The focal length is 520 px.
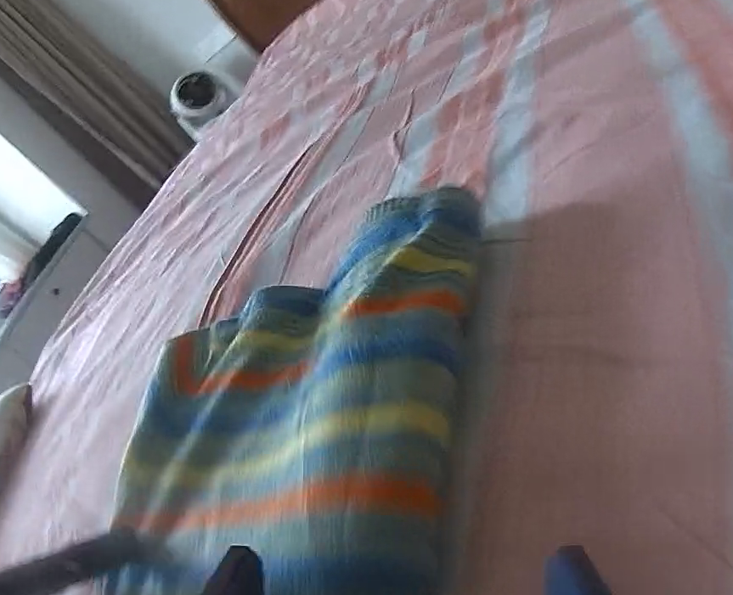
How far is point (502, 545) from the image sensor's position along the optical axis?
123mm

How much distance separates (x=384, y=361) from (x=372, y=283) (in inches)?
1.66

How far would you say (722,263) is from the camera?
5.61 inches

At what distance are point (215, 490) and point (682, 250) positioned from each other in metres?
0.198

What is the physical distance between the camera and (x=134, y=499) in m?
0.224

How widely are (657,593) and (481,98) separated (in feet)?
1.102

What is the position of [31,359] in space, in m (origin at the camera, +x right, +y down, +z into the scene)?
(-1.345, 0.170, 1.791)

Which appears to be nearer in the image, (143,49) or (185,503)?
(185,503)

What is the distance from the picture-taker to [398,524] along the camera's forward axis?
5.15 inches

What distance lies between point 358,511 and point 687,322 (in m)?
0.112

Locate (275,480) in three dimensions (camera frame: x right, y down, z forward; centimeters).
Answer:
(-3.2, 6.1, 16.8)

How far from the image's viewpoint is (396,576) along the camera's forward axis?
0.402 feet

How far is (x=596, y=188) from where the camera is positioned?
0.207 m

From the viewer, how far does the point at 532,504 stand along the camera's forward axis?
12.6cm

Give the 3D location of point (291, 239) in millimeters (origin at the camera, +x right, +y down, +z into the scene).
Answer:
(-52, -41, 365)

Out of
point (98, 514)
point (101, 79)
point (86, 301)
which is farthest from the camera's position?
point (101, 79)

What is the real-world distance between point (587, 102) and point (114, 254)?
34.60 inches

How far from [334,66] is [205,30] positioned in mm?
1432

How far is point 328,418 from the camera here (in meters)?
0.160

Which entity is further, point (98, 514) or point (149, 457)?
point (98, 514)

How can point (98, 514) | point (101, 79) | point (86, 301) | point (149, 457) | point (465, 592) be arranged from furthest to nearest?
point (101, 79)
point (86, 301)
point (98, 514)
point (149, 457)
point (465, 592)

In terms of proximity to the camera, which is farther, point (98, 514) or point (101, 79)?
point (101, 79)

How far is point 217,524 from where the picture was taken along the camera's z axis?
0.584 feet
